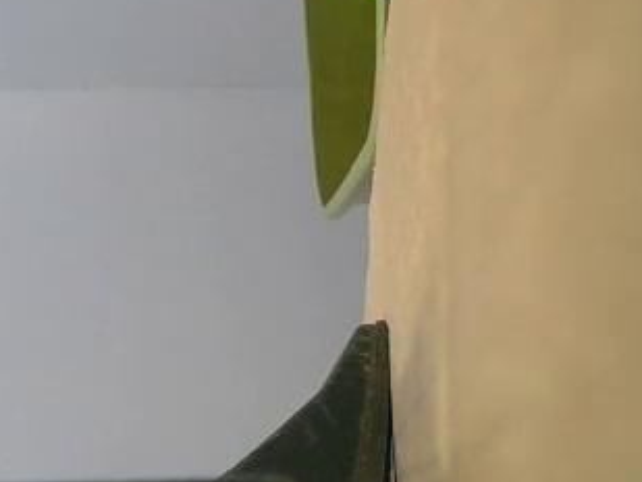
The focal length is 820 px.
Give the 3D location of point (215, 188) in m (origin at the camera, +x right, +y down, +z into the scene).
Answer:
(-0.105, -0.053, 0.846)

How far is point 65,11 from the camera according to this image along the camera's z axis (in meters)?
0.761

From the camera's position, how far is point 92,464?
0.743 meters

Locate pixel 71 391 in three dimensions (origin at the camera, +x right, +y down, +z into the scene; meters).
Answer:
(-0.224, 0.137, 0.765)

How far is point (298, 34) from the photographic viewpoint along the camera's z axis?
0.814 meters

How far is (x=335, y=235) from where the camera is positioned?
0.832 metres

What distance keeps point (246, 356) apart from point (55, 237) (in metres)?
0.219

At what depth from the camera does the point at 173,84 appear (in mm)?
879

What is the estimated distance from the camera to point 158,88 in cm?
88.3

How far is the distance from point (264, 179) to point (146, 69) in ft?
0.532

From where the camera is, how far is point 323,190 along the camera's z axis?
0.648 meters

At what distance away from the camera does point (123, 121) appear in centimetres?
86.8

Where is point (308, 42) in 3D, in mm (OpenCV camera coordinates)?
(-9, -160, 668)

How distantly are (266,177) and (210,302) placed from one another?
0.143 meters

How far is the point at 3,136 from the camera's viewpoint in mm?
854
